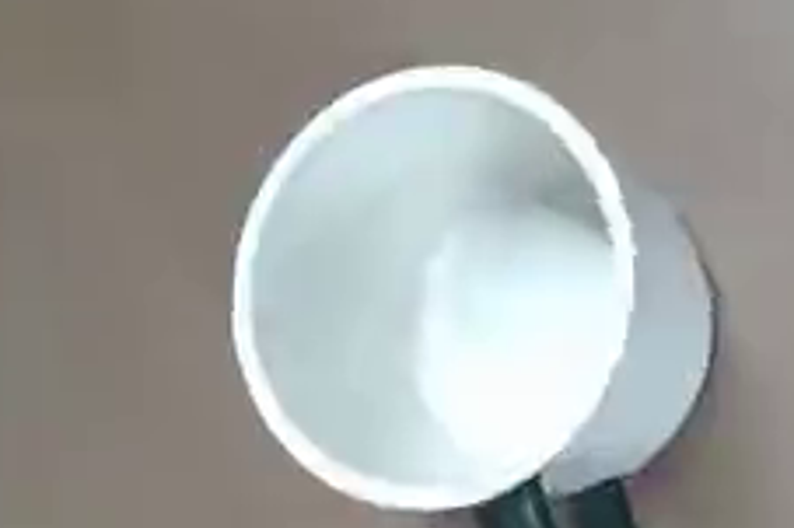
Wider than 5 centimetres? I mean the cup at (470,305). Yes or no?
yes

